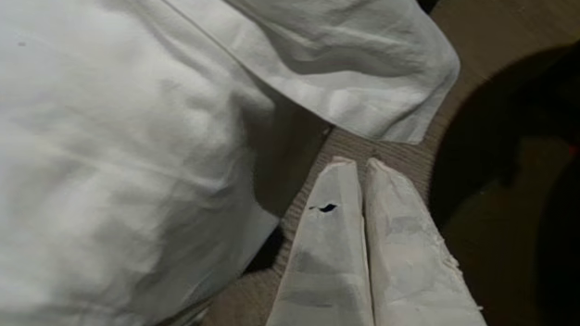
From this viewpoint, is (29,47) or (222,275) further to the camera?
(222,275)

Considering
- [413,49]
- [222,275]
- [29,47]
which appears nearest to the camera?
[29,47]

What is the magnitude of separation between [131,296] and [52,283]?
36mm

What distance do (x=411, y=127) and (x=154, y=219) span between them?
0.466 feet

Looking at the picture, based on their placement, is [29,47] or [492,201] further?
[492,201]

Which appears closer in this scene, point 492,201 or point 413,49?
point 413,49

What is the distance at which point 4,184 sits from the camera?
206 mm

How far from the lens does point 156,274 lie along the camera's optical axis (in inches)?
9.66

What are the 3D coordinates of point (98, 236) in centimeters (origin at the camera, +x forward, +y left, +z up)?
(21.7, 6.9, -2.7)

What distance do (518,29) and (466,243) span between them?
0.302m

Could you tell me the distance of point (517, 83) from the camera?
81.3cm

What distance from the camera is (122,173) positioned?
221 millimetres

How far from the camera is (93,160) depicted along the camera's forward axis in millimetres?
217

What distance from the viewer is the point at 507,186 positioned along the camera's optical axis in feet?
2.587

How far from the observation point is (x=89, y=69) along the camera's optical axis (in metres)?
0.217

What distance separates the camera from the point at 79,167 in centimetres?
21.5

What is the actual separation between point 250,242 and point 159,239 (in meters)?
0.172

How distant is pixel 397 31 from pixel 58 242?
0.505 ft

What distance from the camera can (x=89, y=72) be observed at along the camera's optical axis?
217 mm

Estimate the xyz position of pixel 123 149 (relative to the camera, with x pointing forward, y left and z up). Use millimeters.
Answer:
(220, 60, 5)

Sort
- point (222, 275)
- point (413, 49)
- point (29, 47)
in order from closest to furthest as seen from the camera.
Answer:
point (29, 47) → point (413, 49) → point (222, 275)

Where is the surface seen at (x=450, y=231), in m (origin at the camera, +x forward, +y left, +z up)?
(0.779, -0.210, -0.089)

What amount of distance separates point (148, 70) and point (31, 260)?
0.259ft
